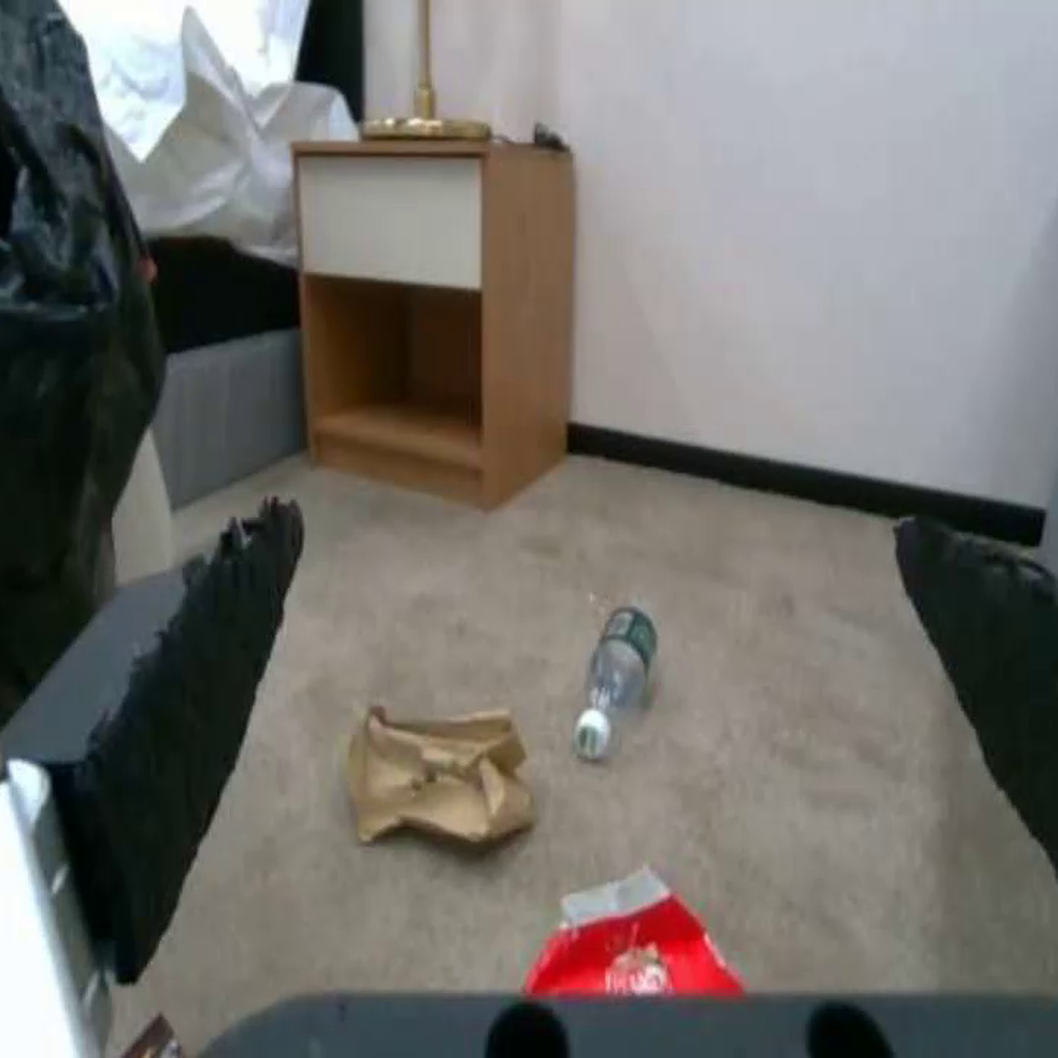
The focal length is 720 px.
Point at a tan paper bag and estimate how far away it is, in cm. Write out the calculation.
Pixel: (440, 776)
Opposite edges: (347, 773), (517, 778)
Size in pixels = sqrt((517 - 347)^2 + (778 - 773)^2) = 170 px
Physical size: about 15.2 cm
Depth = focal length * physical size / size in pixels = 720 * 15.2 / 170 = 64.4 cm
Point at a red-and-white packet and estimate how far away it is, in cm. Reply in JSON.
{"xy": [631, 938], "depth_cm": 47.3}
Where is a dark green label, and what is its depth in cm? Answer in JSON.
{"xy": [631, 626], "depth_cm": 76.5}
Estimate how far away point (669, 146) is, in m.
1.266
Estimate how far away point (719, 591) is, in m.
0.990
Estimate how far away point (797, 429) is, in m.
1.258
